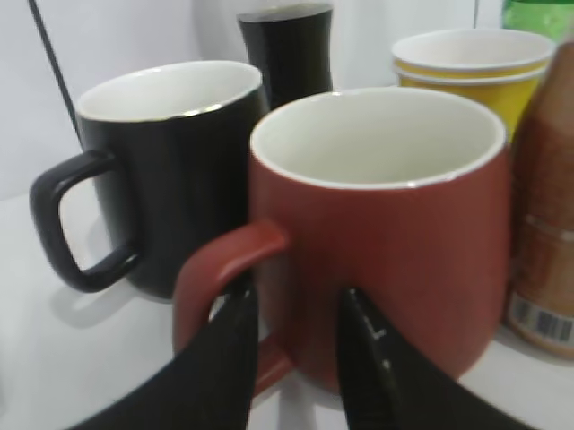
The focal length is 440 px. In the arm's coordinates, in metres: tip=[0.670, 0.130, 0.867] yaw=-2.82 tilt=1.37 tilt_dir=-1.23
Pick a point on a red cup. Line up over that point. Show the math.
Red cup: at (386, 242)
Spot straight below the gripper: (307, 420)
Error right in the picture ≈ 0.025 m
Error up in the picture ≈ 0.004 m
Picture right, in the arm's axes = (cos(yaw), sin(yaw)) = (cos(-2.82), sin(-2.82)) = (-0.949, -0.316)
Picture up, in the arm's axes = (-sin(yaw), cos(yaw)) = (0.316, -0.949)
Move = error right * picture right + error up * picture up = 0.025 * (-0.949, -0.316) + 0.004 * (0.316, -0.949) = (-0.022, -0.012) m
Goal = tip + move = (0.670, 0.130) + (-0.022, -0.012) = (0.648, 0.118) m
Length of the move = sqrt((-0.022)^2 + (-0.012)^2) = 0.025 m
Lined up before the move (within 0.02 m)? 0.025 >= 0.02, so no
